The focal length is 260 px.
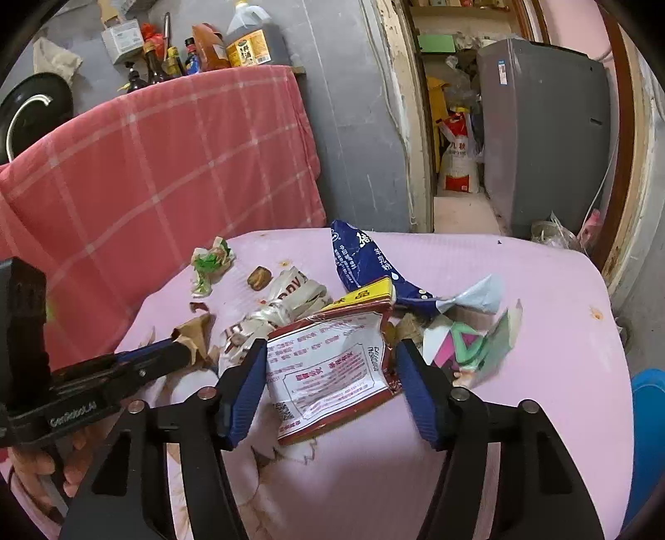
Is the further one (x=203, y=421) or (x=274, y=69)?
(x=274, y=69)

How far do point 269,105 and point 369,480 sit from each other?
51.5cm

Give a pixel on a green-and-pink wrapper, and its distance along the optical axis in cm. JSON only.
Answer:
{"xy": [469, 344], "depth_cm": 11.8}

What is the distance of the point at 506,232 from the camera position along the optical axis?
0.915 meters

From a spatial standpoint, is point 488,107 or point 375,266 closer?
point 375,266

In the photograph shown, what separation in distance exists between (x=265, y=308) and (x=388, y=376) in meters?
0.086

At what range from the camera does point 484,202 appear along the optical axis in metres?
1.178

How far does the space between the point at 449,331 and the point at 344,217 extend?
63.0 cm

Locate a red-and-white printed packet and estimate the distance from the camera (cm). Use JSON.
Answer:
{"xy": [332, 369], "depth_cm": 10.8}

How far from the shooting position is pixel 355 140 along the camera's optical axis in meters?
0.560

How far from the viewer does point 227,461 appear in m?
0.096

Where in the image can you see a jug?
(249, 42)

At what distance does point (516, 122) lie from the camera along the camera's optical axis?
59.3 centimetres

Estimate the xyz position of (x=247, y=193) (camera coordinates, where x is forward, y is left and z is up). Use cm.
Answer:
(39.4, 13.7, 13.9)

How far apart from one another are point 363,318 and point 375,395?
0.039 meters

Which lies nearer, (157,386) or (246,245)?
(157,386)

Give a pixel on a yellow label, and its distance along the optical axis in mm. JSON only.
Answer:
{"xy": [365, 297], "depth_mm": 105}

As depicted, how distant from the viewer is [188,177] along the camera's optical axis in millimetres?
285

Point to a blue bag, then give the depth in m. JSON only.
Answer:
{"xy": [356, 261], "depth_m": 0.190}

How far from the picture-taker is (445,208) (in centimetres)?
121.5

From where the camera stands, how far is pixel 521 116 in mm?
565

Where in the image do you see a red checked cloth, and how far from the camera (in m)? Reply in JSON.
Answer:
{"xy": [157, 166], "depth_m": 0.237}

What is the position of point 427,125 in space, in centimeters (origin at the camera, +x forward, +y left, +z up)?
(55.5, -26.0, 40.2)
